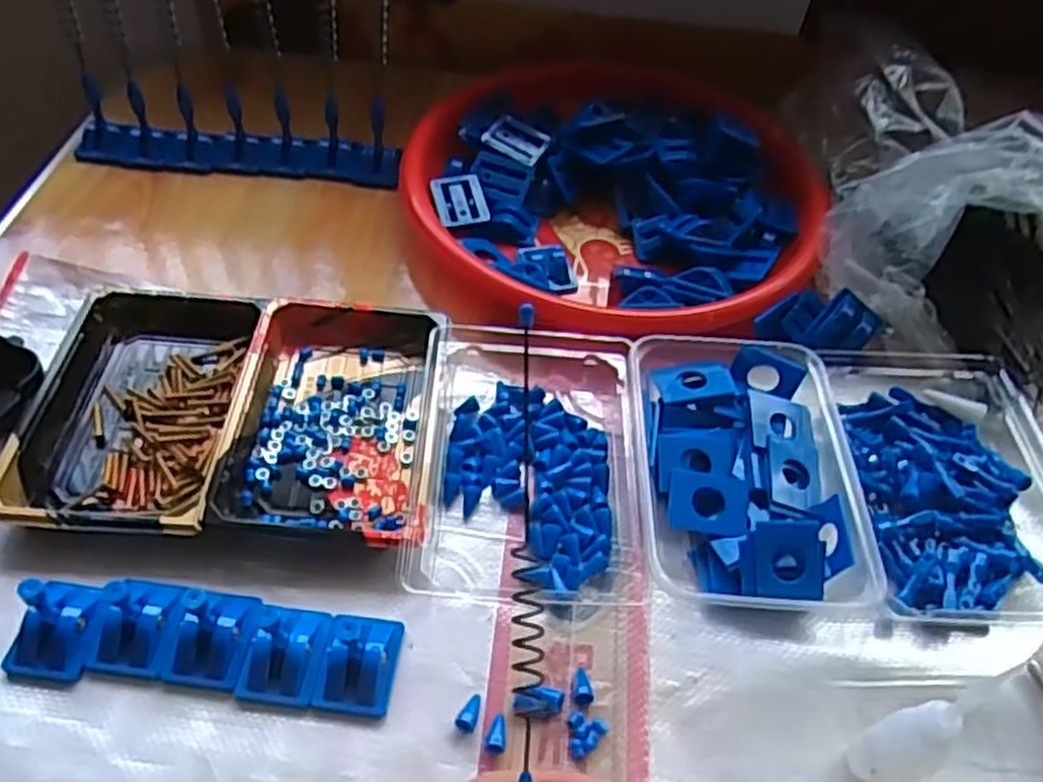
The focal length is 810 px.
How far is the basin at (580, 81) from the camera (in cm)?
58.0
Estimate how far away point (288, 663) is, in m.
0.357
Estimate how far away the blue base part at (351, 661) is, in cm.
36.8
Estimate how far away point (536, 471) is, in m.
0.432
